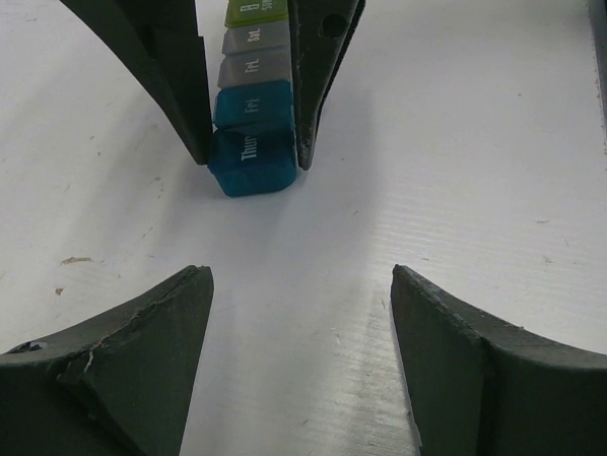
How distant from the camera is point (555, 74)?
20.8 cm

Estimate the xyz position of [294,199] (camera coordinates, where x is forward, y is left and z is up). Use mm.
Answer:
(191, 4, 14)

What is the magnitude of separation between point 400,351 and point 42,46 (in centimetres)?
34.4

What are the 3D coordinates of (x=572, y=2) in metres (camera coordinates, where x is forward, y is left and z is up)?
(0.236, -0.160, 0.134)

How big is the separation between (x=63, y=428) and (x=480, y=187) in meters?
0.17

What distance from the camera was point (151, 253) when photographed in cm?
18.8

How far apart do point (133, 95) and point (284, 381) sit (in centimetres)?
20.5

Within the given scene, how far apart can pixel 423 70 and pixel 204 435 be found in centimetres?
21.1

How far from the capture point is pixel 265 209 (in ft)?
0.63

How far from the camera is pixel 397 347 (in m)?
0.15

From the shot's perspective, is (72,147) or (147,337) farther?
(72,147)

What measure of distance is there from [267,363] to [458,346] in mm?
87

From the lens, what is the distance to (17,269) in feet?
0.64

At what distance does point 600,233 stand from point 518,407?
5.30 inches

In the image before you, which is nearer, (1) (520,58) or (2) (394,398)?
(2) (394,398)

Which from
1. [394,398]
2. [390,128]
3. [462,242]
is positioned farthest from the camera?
[390,128]

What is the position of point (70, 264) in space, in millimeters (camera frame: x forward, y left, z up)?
(192, 114, -18)

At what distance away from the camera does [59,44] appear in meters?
0.30

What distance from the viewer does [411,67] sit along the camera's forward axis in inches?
8.96

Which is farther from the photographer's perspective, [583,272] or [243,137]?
[243,137]

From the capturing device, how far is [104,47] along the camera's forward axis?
0.29 meters

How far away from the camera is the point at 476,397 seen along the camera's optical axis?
7.5cm

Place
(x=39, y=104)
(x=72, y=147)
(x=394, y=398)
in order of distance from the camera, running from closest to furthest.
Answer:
(x=394, y=398)
(x=72, y=147)
(x=39, y=104)
